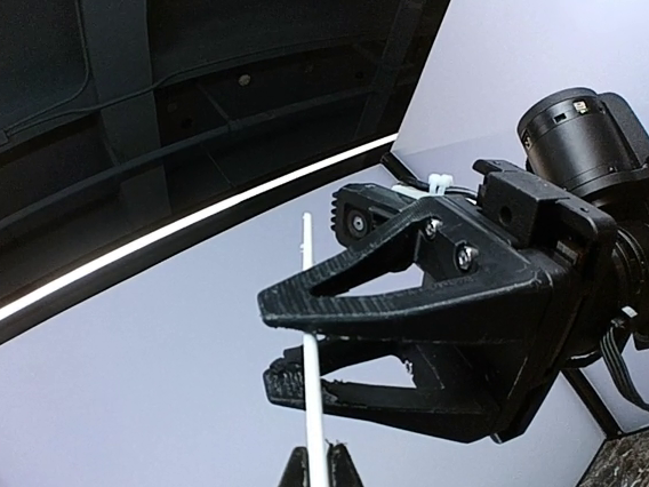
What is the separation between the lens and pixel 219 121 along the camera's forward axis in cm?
272.5

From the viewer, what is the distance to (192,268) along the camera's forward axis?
771 mm

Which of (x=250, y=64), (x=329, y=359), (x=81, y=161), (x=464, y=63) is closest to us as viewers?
(x=329, y=359)

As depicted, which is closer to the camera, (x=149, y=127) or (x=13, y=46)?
(x=13, y=46)

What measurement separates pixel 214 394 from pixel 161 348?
0.434ft

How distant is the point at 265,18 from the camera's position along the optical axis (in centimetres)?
220.7

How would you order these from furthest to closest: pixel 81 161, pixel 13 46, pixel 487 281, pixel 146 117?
1. pixel 81 161
2. pixel 146 117
3. pixel 13 46
4. pixel 487 281

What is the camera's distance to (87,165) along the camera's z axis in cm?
225.5

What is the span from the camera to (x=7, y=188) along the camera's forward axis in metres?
1.97

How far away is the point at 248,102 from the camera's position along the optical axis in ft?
9.02

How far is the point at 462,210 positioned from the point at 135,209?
2727 millimetres

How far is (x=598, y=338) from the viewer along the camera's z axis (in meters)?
0.13

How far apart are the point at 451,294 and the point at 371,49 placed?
3344 millimetres

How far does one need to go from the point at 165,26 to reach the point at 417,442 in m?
2.27

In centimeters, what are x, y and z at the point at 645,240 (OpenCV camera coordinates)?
(15.0, -0.2, 14.1)

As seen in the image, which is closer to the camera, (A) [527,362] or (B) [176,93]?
(A) [527,362]

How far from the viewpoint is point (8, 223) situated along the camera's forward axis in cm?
162.2

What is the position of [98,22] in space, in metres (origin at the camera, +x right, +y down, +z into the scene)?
(-1.100, -1.102, 1.501)

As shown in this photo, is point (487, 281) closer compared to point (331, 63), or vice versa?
point (487, 281)

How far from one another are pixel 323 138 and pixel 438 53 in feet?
8.11

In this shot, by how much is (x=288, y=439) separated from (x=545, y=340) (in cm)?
62.4

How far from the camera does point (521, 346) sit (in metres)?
0.11

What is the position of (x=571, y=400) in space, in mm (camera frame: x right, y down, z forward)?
(602, 374, 767)
